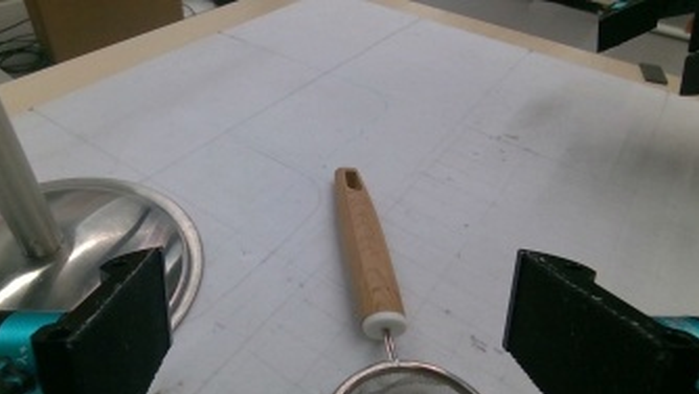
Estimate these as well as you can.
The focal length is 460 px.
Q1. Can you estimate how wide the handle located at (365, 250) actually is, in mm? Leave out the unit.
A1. 22

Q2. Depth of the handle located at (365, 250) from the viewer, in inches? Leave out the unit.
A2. 8.9

